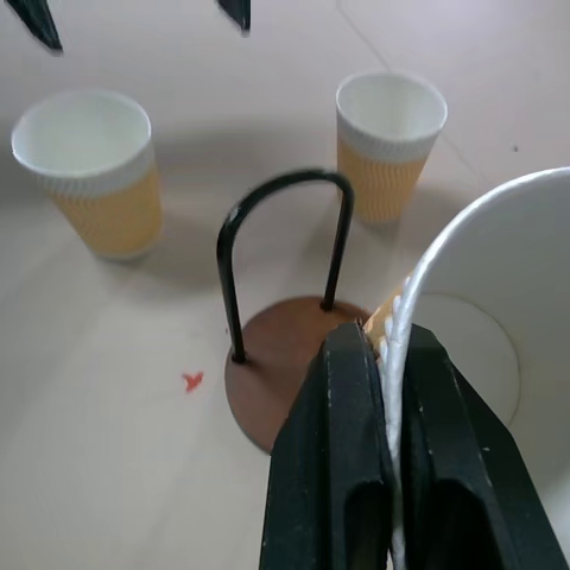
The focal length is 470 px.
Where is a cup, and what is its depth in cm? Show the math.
Location: (84, 141)
Edges: (57, 205), (150, 129)
Span in pixels = sqrt((150 - 57)^2 + (205 - 129)^2) = 120 px
Physical span: about 6.7 cm
Depth = focal length * physical span / span in pixels = 470 * 6.7 / 120 = 26.2 cm
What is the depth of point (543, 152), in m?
0.415
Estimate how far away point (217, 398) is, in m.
0.270
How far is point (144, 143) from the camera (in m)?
0.259
